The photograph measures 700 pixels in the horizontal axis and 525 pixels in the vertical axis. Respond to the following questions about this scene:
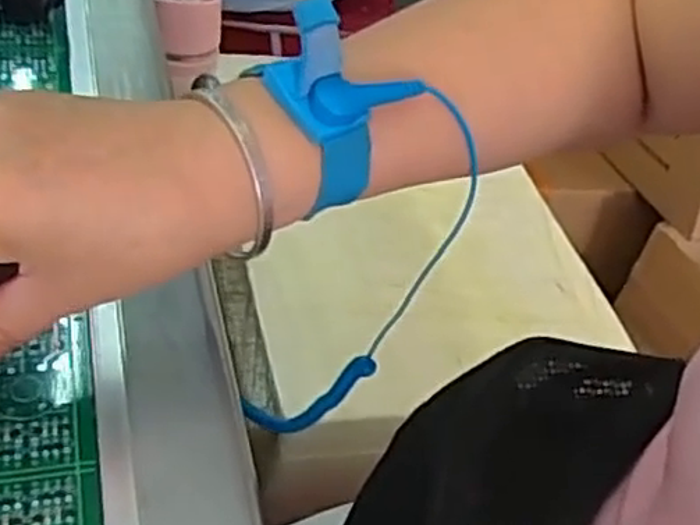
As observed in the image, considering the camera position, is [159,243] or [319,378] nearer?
[159,243]

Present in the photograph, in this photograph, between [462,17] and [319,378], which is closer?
[462,17]

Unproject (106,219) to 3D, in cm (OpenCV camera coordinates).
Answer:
(-6.9, -1.2, 25.1)

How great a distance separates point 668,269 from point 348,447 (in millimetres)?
679

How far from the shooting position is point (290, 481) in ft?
2.00

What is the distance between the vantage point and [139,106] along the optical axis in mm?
277

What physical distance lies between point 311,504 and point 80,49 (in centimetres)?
33.4

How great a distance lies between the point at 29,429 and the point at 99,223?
9.0 cm

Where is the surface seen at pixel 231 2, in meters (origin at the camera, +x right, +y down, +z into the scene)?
(-0.143, -0.314, 1.067)

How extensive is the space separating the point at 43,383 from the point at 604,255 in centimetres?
97.8

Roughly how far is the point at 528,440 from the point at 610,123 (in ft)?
0.45

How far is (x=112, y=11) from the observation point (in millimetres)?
478

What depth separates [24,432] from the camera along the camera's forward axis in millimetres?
297

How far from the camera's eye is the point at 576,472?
1.240 ft

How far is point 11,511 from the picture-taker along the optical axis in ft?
0.91

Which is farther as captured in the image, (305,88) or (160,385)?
(160,385)

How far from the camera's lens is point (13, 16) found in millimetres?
469

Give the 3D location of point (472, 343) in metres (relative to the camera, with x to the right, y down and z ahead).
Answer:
(0.091, 0.060, 0.673)

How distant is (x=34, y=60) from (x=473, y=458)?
296mm

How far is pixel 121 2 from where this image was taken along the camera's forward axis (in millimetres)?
488

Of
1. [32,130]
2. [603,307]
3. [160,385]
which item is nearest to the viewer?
[32,130]

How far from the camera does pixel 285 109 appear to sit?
285 millimetres

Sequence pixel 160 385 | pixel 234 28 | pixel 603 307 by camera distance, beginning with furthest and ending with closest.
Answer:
pixel 234 28, pixel 603 307, pixel 160 385
